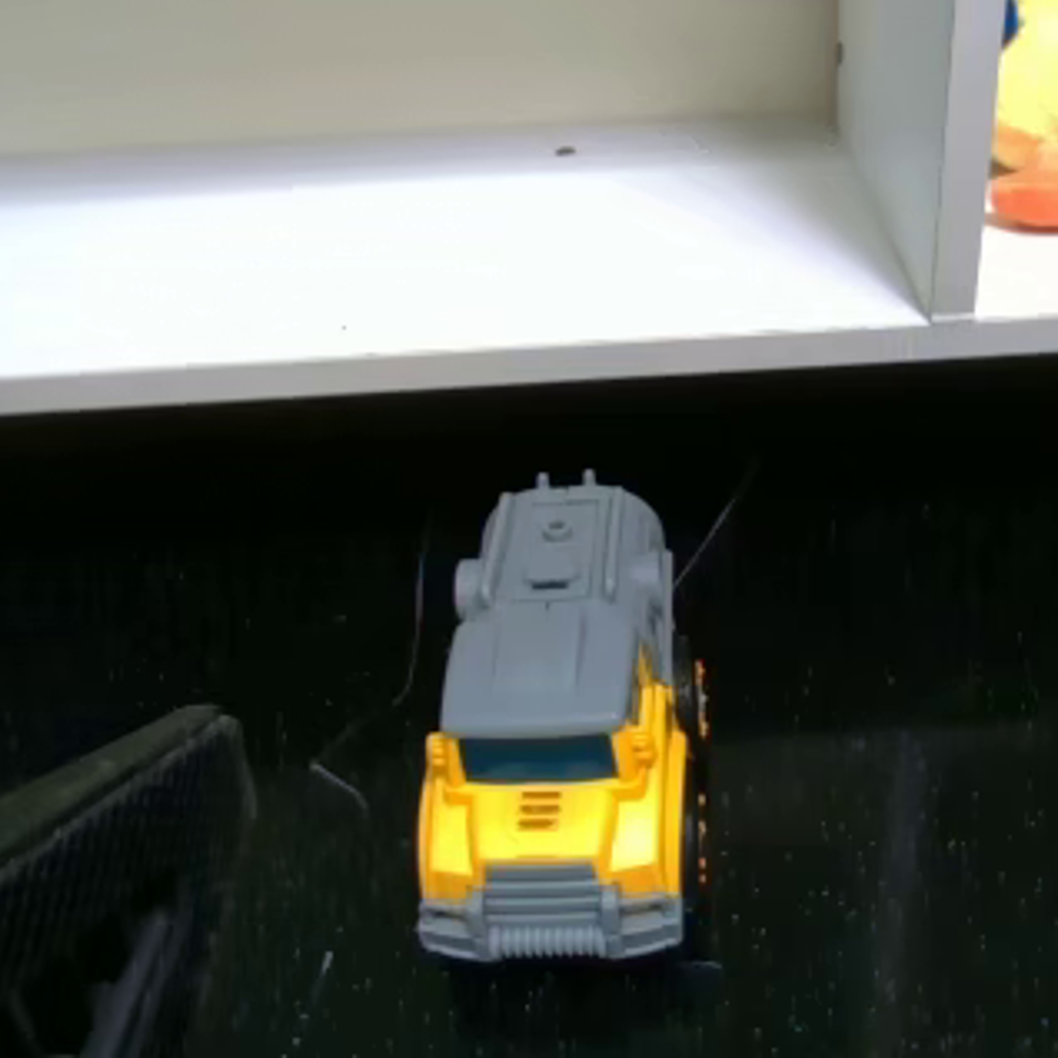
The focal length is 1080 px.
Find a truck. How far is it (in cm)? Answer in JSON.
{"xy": [560, 823], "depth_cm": 22.4}
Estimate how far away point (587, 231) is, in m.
0.36
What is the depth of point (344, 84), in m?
0.44
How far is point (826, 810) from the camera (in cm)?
28.2
